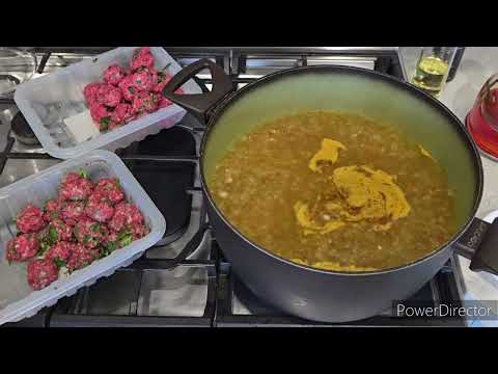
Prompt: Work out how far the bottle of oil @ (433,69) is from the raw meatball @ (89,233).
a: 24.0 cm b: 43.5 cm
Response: b

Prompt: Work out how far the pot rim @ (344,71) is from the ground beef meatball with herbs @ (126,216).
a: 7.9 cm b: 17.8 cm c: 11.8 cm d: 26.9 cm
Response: d

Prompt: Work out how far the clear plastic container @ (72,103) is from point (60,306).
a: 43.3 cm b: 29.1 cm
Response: b

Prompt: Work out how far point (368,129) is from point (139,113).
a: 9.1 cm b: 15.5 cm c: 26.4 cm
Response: c

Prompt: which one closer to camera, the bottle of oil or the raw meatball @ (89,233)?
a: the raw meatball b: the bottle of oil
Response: a

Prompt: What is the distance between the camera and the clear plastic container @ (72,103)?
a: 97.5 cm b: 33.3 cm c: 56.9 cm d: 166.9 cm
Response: a

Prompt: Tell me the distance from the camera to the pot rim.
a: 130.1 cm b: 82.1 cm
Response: b

